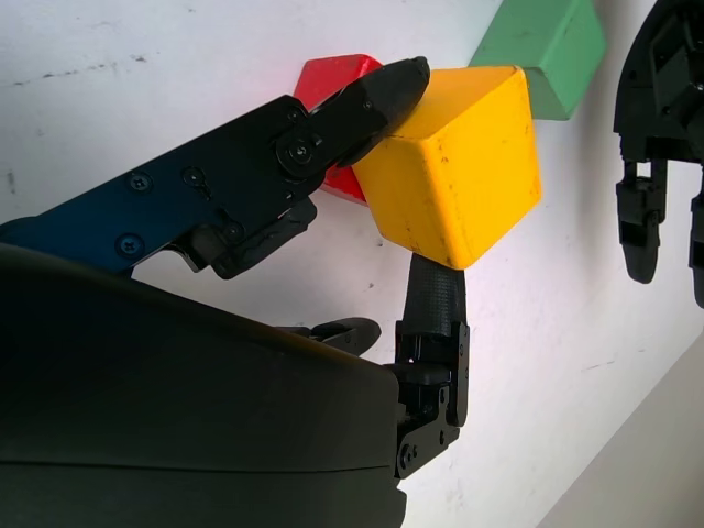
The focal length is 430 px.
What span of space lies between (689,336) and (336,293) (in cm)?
66.1

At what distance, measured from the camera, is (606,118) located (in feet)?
1.111

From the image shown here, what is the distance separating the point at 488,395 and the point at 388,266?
0.172m

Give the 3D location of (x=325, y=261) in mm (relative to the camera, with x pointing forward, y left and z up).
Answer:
(224, 19, 2)

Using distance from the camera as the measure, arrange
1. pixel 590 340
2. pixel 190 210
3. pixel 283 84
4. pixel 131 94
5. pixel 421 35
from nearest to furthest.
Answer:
pixel 190 210 → pixel 131 94 → pixel 283 84 → pixel 421 35 → pixel 590 340

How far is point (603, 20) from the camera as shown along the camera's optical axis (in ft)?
0.999

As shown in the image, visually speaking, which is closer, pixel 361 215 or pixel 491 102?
pixel 491 102

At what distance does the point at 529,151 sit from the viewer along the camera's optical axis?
149 millimetres

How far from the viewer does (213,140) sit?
0.079 meters

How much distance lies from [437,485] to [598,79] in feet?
1.100

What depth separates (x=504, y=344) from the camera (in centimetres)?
34.6

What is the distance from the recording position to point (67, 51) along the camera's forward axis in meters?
0.142

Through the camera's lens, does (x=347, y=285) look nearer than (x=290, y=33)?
No

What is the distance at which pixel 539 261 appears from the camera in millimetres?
340

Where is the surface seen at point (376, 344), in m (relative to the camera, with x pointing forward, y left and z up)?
(0.264, -0.010, -0.049)

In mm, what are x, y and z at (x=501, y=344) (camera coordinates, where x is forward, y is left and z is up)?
(342, -111, -63)

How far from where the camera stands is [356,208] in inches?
8.86

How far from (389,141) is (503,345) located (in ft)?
0.862

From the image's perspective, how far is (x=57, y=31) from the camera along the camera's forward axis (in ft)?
0.454

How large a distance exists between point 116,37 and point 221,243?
11.7 centimetres

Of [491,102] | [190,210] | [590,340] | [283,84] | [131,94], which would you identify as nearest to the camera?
[190,210]

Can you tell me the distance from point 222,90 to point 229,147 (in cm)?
10.9

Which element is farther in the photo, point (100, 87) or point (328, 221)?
point (328, 221)
